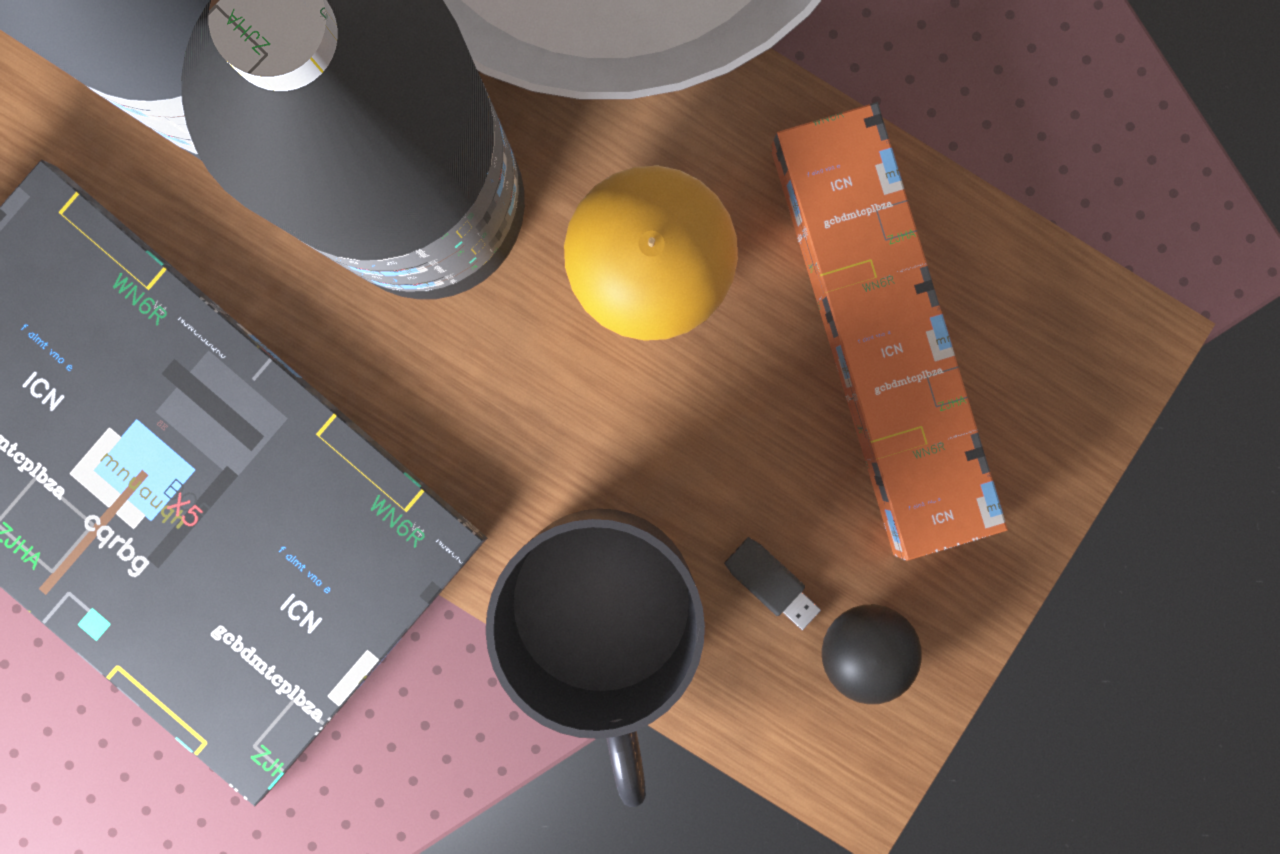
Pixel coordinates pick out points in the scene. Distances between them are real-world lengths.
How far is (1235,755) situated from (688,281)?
2.958ft

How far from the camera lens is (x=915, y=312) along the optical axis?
689 mm

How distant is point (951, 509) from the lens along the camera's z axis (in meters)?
0.688

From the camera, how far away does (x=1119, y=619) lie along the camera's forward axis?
1356 mm

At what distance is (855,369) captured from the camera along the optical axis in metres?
0.689

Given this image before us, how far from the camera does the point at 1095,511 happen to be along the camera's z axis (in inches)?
28.57

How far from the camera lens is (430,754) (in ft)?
2.377

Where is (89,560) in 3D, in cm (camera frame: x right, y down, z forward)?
(-23.7, 5.8, 70.4)

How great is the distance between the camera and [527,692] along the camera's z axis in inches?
25.26

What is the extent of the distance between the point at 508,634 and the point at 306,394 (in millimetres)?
137

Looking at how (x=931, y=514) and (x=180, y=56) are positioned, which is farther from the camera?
(x=931, y=514)

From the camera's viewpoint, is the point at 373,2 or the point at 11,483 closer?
the point at 373,2

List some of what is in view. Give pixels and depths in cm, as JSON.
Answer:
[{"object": "bottle", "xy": [357, 136], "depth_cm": 46.1}]

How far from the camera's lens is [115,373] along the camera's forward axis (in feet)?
2.313

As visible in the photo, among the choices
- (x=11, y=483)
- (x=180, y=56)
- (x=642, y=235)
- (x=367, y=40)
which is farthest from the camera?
(x=11, y=483)

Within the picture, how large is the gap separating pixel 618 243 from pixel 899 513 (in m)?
0.164

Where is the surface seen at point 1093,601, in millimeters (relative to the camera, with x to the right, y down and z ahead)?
(377, 145, 1356)

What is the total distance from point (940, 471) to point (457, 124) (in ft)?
0.951
